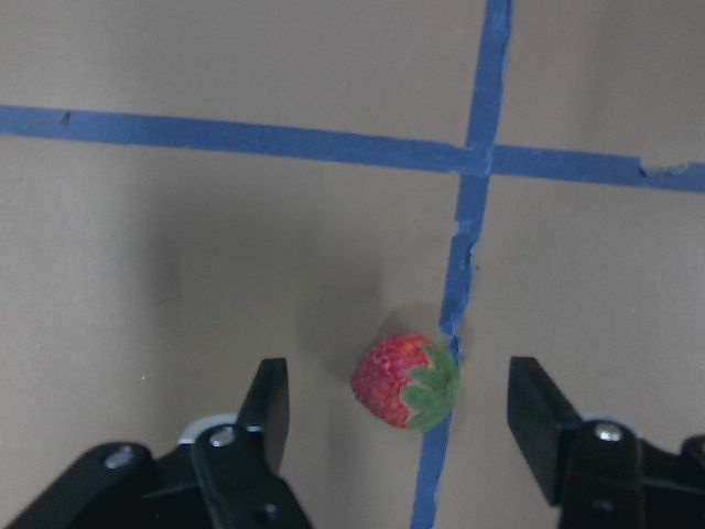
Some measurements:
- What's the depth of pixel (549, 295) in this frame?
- ~7.2 inches
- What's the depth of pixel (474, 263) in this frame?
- ~7.1 inches
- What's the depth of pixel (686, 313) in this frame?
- ~7.2 inches
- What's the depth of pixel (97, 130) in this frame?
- ~6.7 inches
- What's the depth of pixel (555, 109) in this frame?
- ~6.5 inches
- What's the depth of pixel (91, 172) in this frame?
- ~6.8 inches
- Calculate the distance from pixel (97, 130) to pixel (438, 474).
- ~6.9 inches
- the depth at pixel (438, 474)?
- ~7.9 inches
